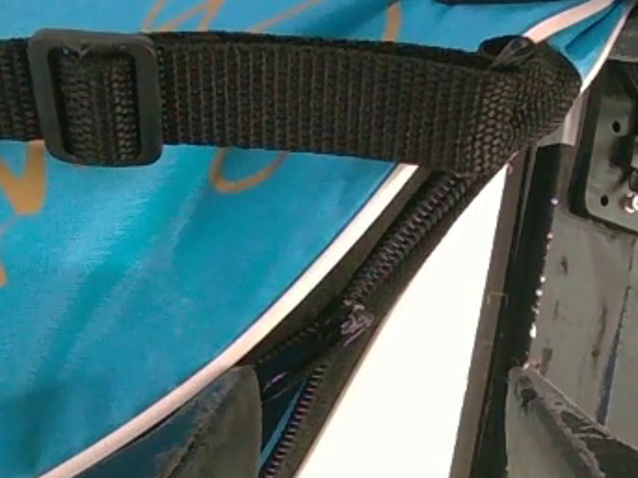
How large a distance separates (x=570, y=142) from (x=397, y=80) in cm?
29.8

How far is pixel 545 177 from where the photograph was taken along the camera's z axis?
1.333ft

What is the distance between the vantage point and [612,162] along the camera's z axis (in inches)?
16.29

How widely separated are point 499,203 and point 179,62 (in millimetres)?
278

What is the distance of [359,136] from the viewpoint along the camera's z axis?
13.9 cm

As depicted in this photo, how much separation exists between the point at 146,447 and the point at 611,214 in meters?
0.357

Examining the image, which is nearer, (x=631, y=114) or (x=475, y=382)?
(x=475, y=382)

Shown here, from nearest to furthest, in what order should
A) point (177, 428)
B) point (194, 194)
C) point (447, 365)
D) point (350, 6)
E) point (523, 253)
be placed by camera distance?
point (177, 428) → point (194, 194) → point (350, 6) → point (447, 365) → point (523, 253)

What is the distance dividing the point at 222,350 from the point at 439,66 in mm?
62

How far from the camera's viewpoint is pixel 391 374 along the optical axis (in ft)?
1.171

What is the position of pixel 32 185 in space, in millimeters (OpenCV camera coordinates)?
(-50, -9, 147)

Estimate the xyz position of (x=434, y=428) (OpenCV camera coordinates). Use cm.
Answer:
(5.5, 8.9, 36.8)

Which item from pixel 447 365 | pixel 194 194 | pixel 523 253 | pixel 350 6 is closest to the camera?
pixel 194 194

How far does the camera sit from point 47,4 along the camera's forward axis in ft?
0.572

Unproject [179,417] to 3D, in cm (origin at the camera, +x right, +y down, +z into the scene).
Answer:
(-2.0, 2.6, 11.8)

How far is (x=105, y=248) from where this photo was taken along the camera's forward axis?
0.150 meters

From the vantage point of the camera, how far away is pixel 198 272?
15.4 centimetres

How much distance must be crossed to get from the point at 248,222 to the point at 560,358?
291 millimetres

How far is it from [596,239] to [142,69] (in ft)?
1.095

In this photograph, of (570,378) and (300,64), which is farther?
(570,378)

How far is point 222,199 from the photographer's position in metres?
0.161

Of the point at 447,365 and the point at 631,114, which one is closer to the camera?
the point at 447,365

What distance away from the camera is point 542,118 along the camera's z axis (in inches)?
5.70
